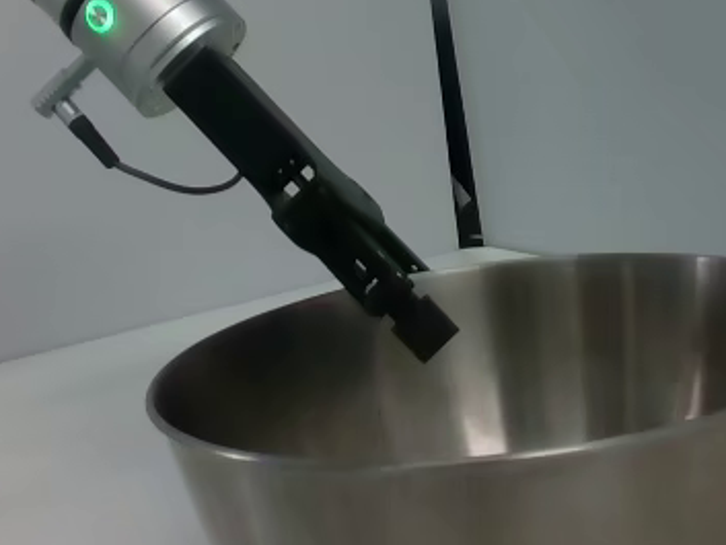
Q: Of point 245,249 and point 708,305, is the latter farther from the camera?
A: no
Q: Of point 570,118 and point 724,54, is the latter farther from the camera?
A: no
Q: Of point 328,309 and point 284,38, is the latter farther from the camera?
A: yes
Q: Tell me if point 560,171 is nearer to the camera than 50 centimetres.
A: no
